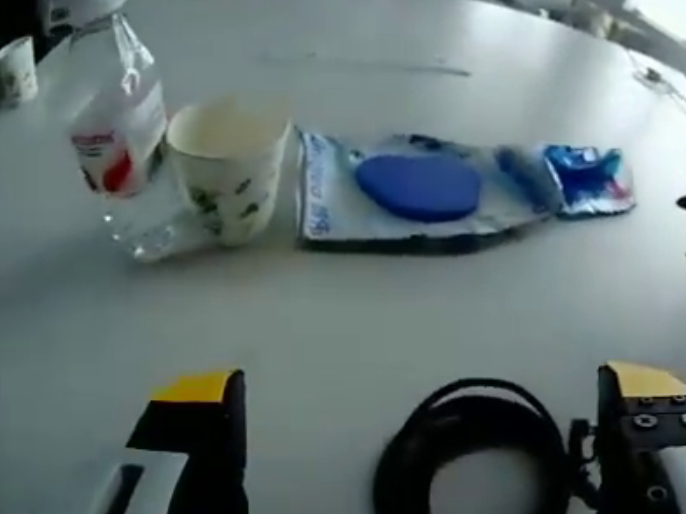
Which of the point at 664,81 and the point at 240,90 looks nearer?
the point at 240,90

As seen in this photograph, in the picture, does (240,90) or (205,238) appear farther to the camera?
(240,90)

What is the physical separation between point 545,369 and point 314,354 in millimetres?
145

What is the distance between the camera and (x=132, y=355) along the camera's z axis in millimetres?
192

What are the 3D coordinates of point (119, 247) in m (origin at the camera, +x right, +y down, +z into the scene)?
(-0.164, -0.002, 0.236)

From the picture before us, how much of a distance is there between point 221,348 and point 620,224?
1.225ft

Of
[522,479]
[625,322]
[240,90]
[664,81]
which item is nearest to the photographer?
[522,479]

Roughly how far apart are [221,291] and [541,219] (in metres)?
0.25

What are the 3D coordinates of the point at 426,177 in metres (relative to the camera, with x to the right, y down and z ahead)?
(0.067, -0.065, 0.293)

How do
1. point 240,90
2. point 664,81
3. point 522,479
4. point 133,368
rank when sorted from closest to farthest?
point 522,479 → point 133,368 → point 240,90 → point 664,81

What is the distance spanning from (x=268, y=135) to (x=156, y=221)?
89 millimetres

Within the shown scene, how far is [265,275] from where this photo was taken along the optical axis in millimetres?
237

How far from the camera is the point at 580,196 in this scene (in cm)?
31.0

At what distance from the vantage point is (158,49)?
17.35 inches

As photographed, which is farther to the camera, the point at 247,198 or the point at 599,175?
the point at 599,175

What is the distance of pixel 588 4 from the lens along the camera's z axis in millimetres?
1419

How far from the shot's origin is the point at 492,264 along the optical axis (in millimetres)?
257

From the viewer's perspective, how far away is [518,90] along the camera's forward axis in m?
0.46

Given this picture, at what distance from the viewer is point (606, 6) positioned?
1.74 m

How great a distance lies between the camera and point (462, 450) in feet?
0.57

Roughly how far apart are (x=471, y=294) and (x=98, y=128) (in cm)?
24.5

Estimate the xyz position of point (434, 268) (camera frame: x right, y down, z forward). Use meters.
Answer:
(0.063, 0.008, 0.252)

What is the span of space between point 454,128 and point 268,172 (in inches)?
9.55
